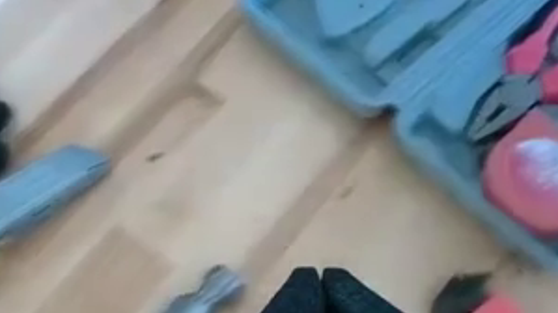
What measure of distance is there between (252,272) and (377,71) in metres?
0.145

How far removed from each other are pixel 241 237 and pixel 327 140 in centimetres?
7.9

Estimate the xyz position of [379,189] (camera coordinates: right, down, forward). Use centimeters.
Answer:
(5.7, 1.9, 34.6)

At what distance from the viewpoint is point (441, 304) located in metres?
0.309

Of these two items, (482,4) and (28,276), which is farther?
(482,4)

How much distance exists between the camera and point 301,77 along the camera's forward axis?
38.3 centimetres

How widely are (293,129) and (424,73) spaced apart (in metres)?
0.083

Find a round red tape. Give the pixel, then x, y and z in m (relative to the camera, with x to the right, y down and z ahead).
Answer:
[536,170], at (0.134, 0.008, 0.321)

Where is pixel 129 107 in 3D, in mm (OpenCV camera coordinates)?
(-93, -30, 372)

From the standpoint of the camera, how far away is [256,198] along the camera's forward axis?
1.124 feet

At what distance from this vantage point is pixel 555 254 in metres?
0.315

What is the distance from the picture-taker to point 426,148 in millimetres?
338

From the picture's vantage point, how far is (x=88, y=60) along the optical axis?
0.390m

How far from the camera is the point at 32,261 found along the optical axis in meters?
0.323

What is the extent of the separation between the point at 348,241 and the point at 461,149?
3.35 inches

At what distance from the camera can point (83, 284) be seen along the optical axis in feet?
1.039

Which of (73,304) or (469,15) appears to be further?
(469,15)

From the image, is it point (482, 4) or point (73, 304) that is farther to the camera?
point (482, 4)
